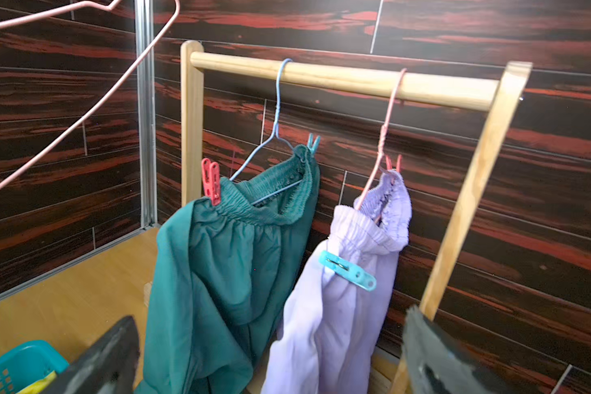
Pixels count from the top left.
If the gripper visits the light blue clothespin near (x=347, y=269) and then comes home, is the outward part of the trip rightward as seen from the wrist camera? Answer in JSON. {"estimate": "yes"}
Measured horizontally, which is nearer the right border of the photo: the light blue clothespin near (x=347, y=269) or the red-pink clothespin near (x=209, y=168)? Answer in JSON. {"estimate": "the light blue clothespin"}
